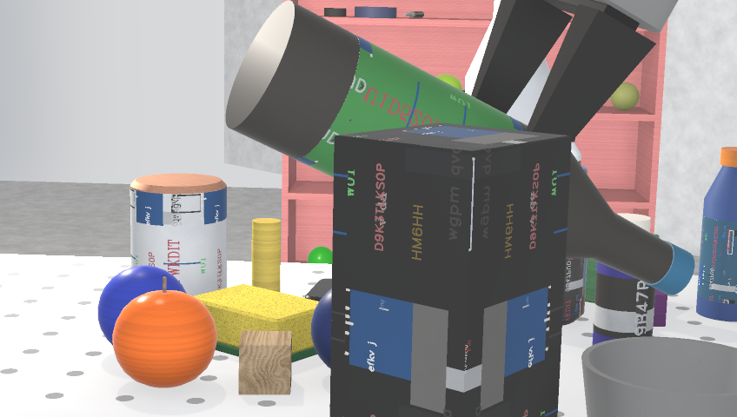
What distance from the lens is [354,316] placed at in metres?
0.497

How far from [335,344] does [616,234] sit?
0.265 metres

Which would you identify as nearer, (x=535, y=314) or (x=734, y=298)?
(x=535, y=314)

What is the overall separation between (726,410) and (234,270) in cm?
66.2

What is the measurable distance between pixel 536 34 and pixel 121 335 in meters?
0.320

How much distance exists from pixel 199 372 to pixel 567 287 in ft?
1.027

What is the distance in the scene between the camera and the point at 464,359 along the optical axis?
0.464 metres

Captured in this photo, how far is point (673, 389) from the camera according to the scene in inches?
22.84

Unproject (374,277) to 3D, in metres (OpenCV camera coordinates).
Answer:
(0.002, 0.028, 0.488)

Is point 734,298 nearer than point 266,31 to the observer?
No

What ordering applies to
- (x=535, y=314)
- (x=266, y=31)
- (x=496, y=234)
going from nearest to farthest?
1. (x=496, y=234)
2. (x=535, y=314)
3. (x=266, y=31)

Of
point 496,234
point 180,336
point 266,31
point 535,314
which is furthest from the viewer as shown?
point 180,336

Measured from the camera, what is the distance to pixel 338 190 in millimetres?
494

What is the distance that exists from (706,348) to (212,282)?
442mm

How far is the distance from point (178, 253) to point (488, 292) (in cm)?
46.4

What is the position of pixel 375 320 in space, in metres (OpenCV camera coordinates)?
(0.003, 0.046, 0.490)

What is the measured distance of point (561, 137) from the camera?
0.502m

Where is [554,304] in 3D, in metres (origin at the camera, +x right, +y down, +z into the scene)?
(0.081, 0.042, 0.515)

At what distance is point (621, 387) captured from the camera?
511 mm

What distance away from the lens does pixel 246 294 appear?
880 mm

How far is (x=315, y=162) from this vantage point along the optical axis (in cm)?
64.2

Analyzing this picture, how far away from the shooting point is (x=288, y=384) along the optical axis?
2.501 ft
